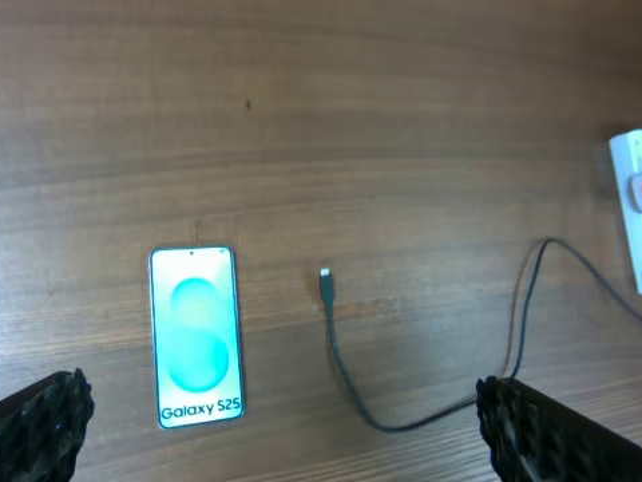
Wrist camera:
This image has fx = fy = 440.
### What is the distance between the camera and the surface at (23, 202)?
0.326 m

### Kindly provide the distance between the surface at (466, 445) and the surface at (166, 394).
0.294 m

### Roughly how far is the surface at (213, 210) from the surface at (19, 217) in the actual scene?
0.153 m

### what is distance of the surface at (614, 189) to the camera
0.562 m

